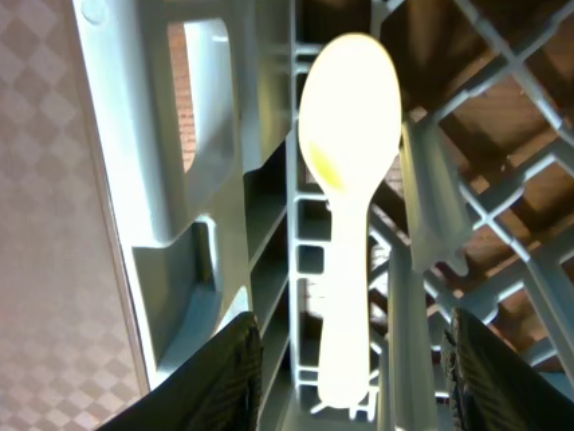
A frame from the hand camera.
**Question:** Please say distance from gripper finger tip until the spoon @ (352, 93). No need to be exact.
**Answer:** Distance is 73 millimeters.

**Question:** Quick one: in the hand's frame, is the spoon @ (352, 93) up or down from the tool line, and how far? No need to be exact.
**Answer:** It's 42 millimeters up in the gripper's frame.

